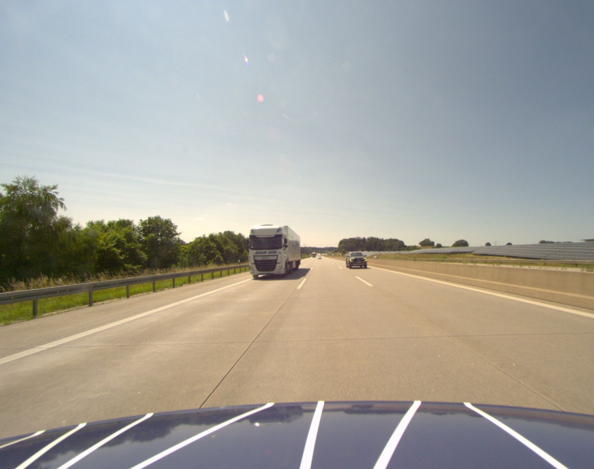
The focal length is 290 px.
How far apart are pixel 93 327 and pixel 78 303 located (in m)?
5.14

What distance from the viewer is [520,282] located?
8.82 m

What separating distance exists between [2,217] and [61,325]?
27.1 metres

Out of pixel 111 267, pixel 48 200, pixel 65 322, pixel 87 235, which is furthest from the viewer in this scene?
pixel 111 267

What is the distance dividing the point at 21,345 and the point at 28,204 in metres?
29.0

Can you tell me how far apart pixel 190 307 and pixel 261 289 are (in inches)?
201

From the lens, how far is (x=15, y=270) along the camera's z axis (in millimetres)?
27256

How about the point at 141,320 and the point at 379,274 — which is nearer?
the point at 141,320

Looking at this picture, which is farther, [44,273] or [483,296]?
[44,273]

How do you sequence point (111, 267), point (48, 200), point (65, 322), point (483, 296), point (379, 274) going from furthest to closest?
point (111, 267) > point (48, 200) > point (379, 274) > point (483, 296) > point (65, 322)

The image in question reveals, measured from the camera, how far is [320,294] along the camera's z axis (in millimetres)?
11647

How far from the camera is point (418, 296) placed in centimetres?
1017

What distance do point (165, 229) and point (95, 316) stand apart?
46772 millimetres

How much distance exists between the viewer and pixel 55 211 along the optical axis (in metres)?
30.2

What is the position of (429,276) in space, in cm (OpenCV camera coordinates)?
(822, 256, 1665)

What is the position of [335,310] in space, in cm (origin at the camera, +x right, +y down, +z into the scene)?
(118, 229, 838)

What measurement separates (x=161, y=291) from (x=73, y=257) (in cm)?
2264

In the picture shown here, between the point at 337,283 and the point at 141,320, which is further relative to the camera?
the point at 337,283

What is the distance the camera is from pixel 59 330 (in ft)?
24.6

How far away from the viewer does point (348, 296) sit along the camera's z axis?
10.9m

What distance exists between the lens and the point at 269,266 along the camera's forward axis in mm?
20418

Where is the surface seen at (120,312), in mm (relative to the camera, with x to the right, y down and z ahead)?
(-5625, 2566, 9557)

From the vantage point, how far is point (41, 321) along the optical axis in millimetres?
8755
